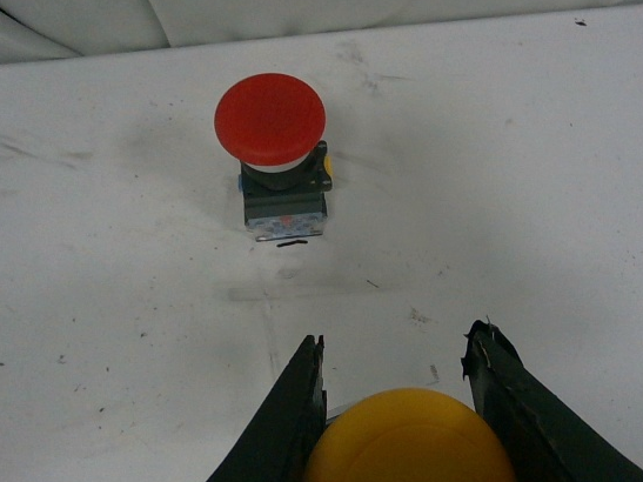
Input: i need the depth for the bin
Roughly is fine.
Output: Not in frame
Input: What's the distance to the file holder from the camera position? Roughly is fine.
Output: Not in view
